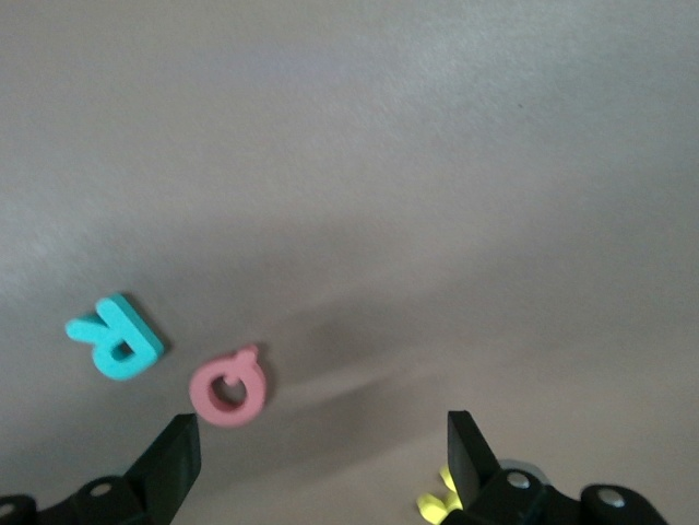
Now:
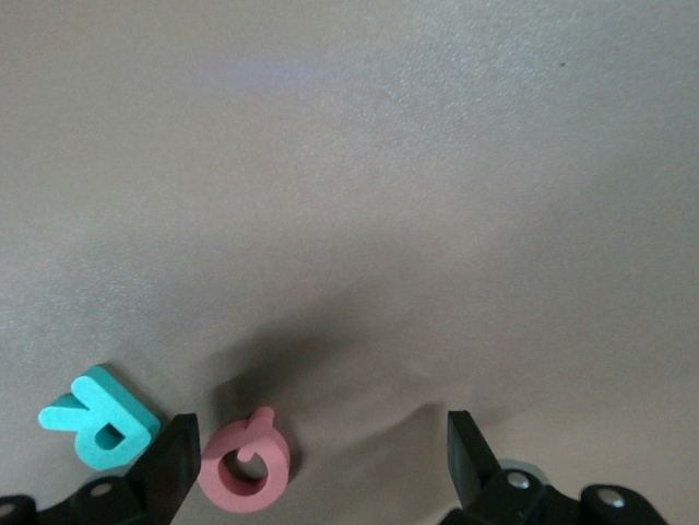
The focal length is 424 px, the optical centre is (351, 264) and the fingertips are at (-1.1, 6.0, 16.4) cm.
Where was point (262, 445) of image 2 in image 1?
[245, 374]
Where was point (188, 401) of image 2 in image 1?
[189, 331]
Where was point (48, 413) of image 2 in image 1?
[74, 326]
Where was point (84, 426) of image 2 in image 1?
[103, 340]
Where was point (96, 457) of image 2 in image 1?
[109, 367]
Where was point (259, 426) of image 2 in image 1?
[244, 359]
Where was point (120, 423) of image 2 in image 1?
[133, 342]
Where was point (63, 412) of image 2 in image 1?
[87, 326]
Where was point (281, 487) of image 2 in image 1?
[258, 409]
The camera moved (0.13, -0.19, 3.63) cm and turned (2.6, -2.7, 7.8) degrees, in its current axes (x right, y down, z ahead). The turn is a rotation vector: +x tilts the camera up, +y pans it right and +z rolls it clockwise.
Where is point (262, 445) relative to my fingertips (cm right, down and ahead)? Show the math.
In image 1: (245, 374)
Lens distortion: small
With the camera's turn undone = (245, 374) rotated by (-2.6, 2.7, -7.8) degrees = (282, 406)
Disparity in y = 406 - 445 = -39 px
Pixels from centre = 406 - 264 = 142 px
Depth = (focal length × move down - pixels from centre × move ahead) / disparity = (424 × (-0.19) - 142 × 3.63) / (-39) = (-80.56 - 515.46) / (-39) = -596.02 / (-39) = 15.3 cm
Right of the camera = (x - centre x) × depth / focal length = (262 - 351) × 15.3 / 424 = -3.2 cm
Down from the camera = (y - centre y) × depth / focal length = (445 - 264) × 15.3 / 424 = 6.5 cm
Offset = (right, down, depth) - fingertips = (-3.2, 6.5, 15.3) - (-1.1, 6.0, 16.4) = (-2.1, 0.5, -1.1) cm
Between the fingers? maybe
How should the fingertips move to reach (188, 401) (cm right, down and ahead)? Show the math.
In image 1: (189, 331)
Lens distortion: small
With the camera's turn undone = (189, 331) rotated by (-2.6, 2.7, -7.8) degrees = (222, 370)
Disparity in x = 222 - 188 = 34 px
Pixels from centre = 222 - 351 = -129 px
Depth = (focal length × move right - pixels from centre × move ahead) / disparity = (424 × 0.13 - (-129) × 3.63) / 34 = (55.12 - (-468.27)) / 34 = 523.39 / 34 = 15.4 cm
Right of the camera = (x - centre x) × depth / focal length = (188 - 351) × 15.4 / 424 = -5.9 cm
Down from the camera = (y - centre y) × depth / focal length = (401 - 264) × 15.4 / 424 = 5.0 cm
Offset = (right, down, depth) - fingertips = (-5.9, 5.0, 15.4) - (-1.1, 6.0, 16.4) = (-4.8, -1.0, -1.0) cm
Between the fingers? maybe
